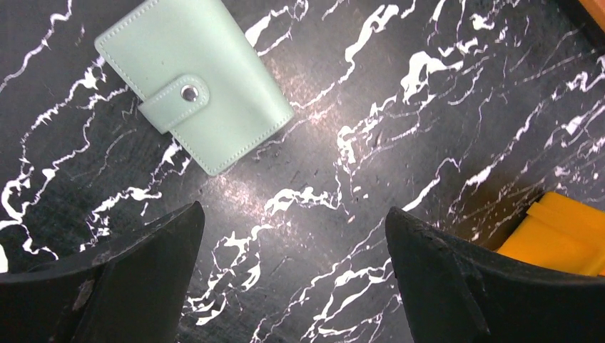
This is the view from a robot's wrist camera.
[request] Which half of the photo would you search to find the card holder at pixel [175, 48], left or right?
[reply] left
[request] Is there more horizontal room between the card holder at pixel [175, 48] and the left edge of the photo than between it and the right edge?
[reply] no
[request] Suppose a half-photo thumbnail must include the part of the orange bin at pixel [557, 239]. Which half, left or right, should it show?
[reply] right
